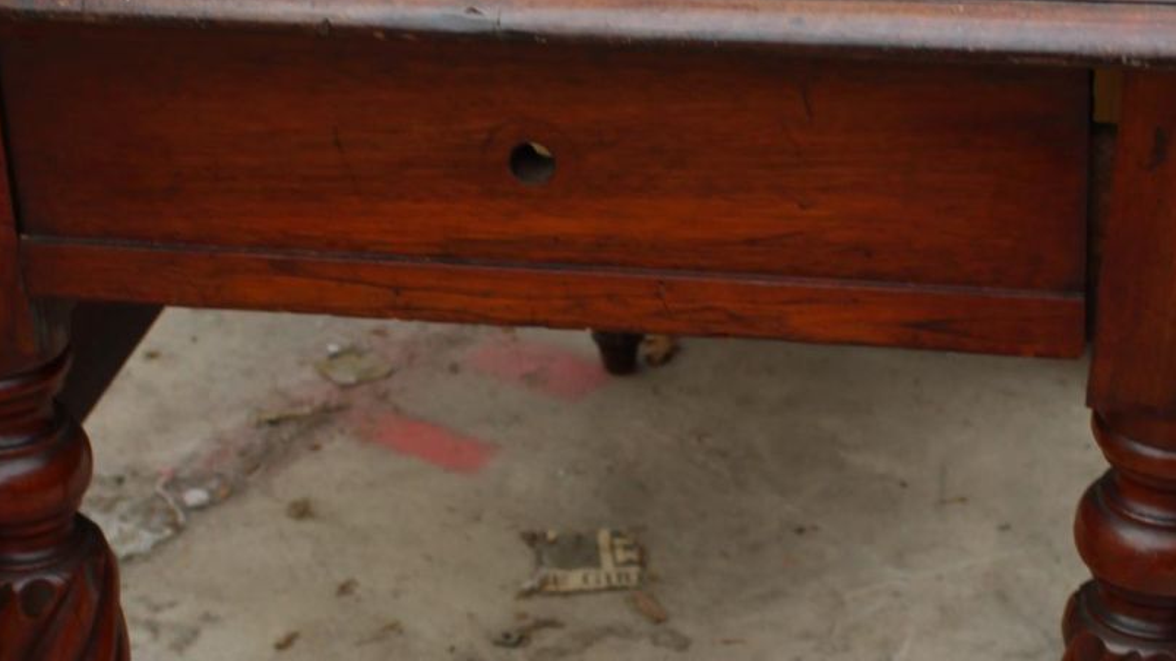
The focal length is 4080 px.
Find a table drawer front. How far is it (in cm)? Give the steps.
Pixel: (552, 155)
Edge pixels: (13, 129), (1083, 189)
Span in pixels = sqrt((1083 - 13)^2 + (189 - 129)^2) = 1072 px
Real span: about 46.4 cm
Distance from the camera = focal length * real span / span in pixels = 4080 * 46.4 / 1072 = 176.6 cm
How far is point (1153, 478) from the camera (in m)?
1.784
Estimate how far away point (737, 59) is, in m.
1.702
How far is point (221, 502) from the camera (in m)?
2.922
